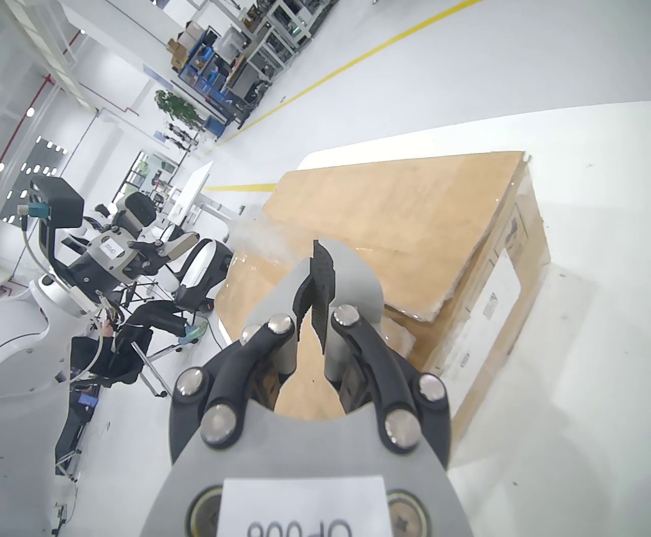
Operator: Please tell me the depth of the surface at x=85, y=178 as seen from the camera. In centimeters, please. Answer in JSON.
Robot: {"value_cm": 548.9}
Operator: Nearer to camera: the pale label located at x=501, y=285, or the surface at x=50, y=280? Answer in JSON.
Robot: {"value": "pale label located at x=501, y=285"}
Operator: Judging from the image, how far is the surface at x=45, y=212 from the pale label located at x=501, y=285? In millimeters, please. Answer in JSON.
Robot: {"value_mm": 398}
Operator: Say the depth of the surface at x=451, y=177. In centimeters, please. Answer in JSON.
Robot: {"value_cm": 15.7}
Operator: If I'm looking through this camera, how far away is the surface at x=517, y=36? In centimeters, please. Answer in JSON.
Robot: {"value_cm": 106.8}
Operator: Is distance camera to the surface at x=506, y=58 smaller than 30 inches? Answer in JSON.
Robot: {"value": false}
